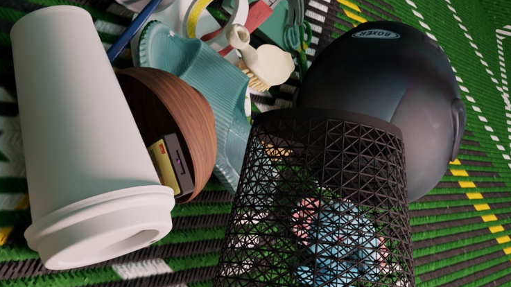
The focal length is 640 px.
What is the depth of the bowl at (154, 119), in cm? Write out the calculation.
Edges: (134, 67), (190, 201)
Physical size parallel to the image plane ~ 14.9 cm
Size in pixels = sqrt((190 - 134)**2 + (201 - 67)**2) = 145 px
Depth = focal length * physical size / size in pixels = 640 * 14.9 / 145 = 65.8 cm
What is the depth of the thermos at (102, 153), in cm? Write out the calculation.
Edges: (72, 6), (91, 265)
Physical size parallel to the image plane ~ 23.8 cm
Size in pixels = sqrt((91 - 72)**2 + (265 - 6)**2) = 260 px
Depth = focal length * physical size / size in pixels = 640 * 23.8 / 260 = 58.6 cm
